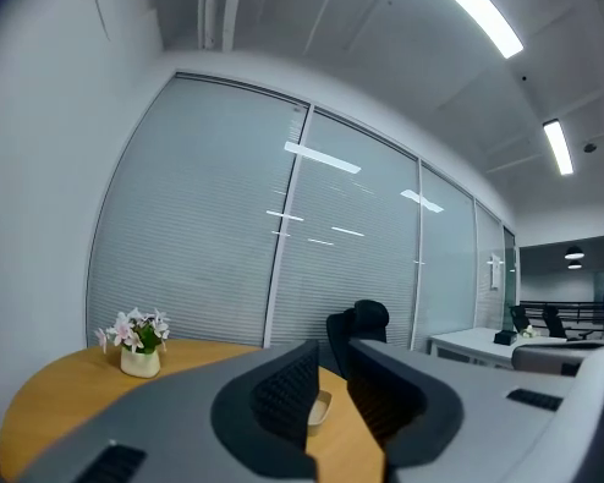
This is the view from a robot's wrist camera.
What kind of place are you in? It looks like an office with glass partitions and bright ceiling lights.
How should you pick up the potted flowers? Grip the pot gently around its sides and keep it upright, without squeezing the petals.
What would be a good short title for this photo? Gripper over an office table
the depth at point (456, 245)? I'd estimate 1.46 metres.
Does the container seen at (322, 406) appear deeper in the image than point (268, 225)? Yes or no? No.
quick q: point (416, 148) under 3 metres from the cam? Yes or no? Yes.
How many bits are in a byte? Eight
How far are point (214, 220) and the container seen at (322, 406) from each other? That's roughly 0.94 metres.
